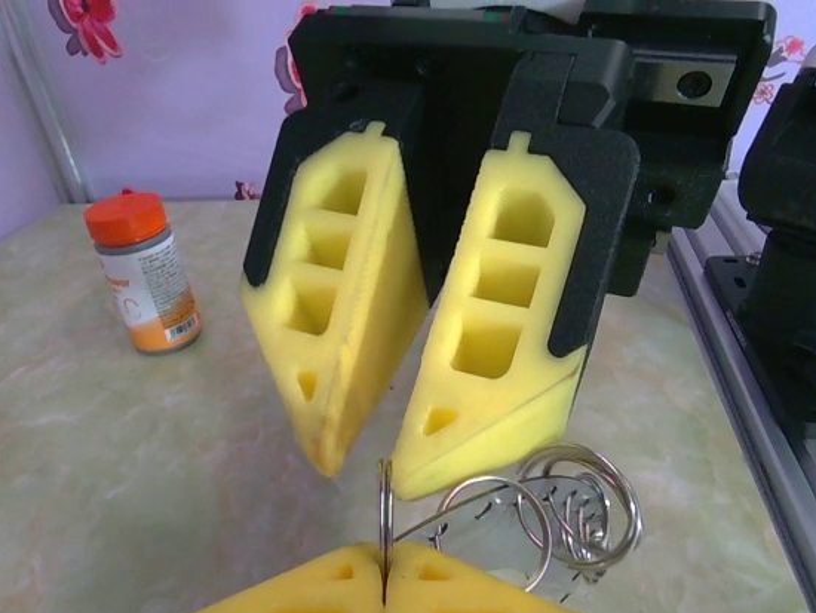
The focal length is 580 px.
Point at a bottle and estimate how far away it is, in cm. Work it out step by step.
Pixel: (129, 229)
Opposite edges: (117, 196), (172, 351)
Span in the image = √((172 − 117)² + (351 − 196)²) = 164 px
True span ≈ 11.5 cm
Distance from the camera = focal length × true span ÷ span in the image = 580 × 11.5 ÷ 164 = 40.7 cm
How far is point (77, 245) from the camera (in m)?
0.636
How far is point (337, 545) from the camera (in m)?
0.285
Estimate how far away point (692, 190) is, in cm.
12.5
